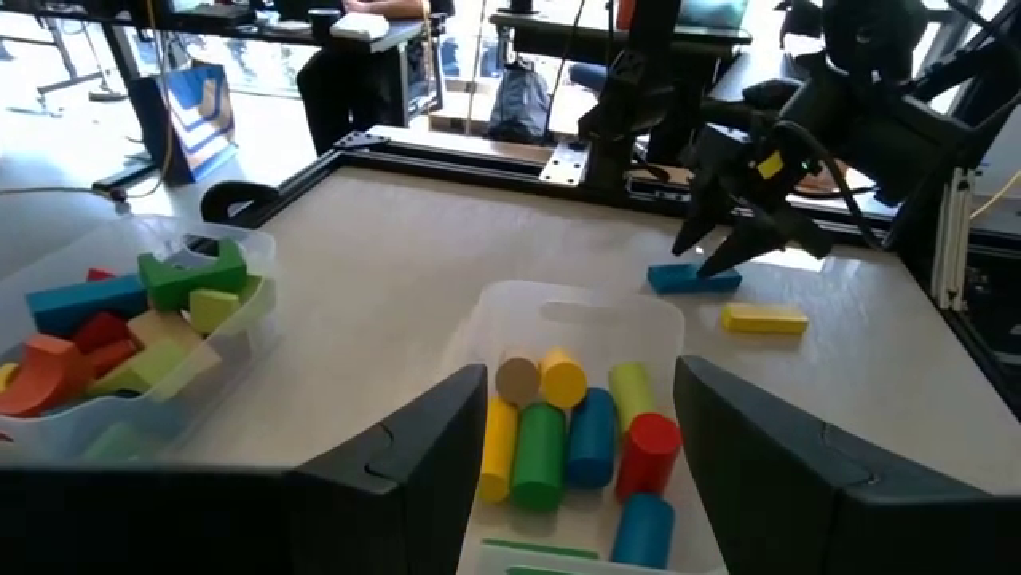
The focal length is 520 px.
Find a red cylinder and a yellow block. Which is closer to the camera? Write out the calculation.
Red cylinder: at (654, 432), depth ≈ 28.5 cm
Yellow block: at (745, 318), depth ≈ 46.2 cm
Compare the depths: 28.5 < 46.2
Answer: red cylinder
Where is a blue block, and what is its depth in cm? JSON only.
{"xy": [61, 305], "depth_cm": 32.9}
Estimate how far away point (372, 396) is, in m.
0.38
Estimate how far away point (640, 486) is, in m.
0.29
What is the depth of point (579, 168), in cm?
70.1
